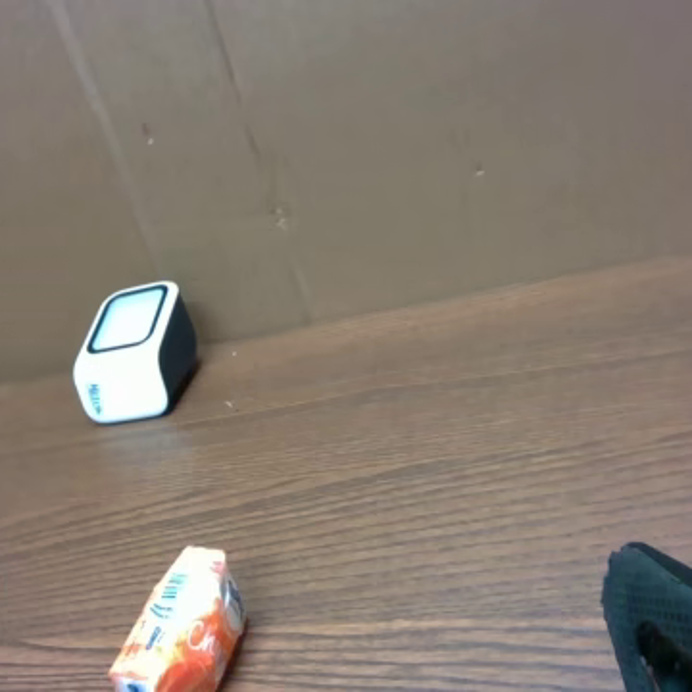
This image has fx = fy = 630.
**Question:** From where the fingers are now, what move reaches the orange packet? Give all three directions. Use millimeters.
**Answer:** Left: 57 mm, then down: 164 mm, then forward: 127 mm

